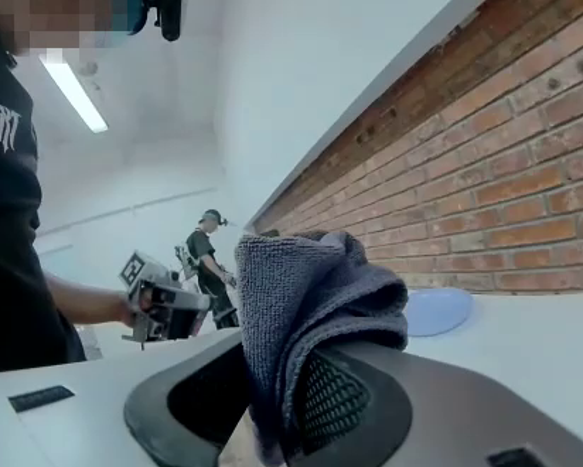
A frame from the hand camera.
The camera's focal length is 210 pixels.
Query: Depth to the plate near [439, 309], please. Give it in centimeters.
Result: 55.9 centimeters
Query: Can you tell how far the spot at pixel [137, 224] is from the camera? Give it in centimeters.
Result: 240.6 centimeters
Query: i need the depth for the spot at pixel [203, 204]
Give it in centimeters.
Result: 276.3 centimeters
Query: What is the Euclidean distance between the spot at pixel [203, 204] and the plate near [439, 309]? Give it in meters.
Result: 2.820 meters
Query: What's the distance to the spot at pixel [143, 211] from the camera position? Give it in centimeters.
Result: 245.0 centimeters
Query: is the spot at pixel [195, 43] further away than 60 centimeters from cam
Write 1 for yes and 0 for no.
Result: 1
